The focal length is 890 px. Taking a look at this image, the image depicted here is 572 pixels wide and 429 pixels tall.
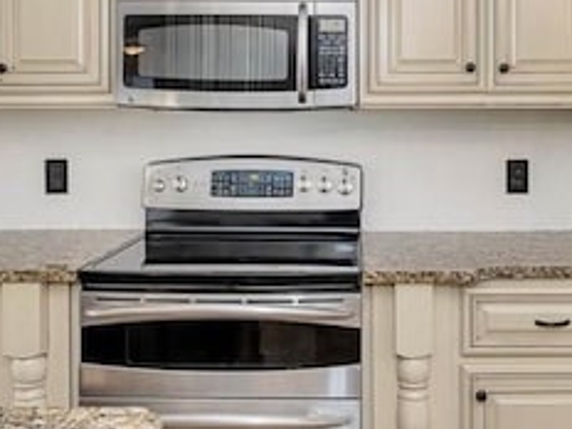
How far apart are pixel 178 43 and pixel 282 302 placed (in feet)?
2.82

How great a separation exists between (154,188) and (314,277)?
0.86 meters

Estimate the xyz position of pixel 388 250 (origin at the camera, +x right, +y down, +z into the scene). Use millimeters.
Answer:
(298, 101, 2551)

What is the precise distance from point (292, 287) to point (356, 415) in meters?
0.37

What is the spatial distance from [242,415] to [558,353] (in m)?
0.82

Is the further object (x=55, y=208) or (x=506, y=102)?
(x=55, y=208)

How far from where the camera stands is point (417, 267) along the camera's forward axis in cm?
228

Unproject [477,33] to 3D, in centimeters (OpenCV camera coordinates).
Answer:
(56, -53, 251)

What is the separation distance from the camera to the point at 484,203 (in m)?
2.92

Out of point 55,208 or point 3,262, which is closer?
point 3,262

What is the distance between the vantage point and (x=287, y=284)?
2.29 meters

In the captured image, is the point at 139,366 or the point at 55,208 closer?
the point at 139,366

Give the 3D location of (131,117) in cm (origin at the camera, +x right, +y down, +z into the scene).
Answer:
(-50, -33, 300)

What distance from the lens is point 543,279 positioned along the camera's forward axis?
2.25m

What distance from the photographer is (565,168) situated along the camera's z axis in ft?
9.43

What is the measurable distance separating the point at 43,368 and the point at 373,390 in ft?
2.78

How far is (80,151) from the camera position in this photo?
303 centimetres

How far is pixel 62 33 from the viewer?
2.67 metres

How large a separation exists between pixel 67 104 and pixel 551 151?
5.03 feet

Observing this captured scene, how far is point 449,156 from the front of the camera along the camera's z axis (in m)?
2.92

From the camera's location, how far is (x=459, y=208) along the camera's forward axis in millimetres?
2927
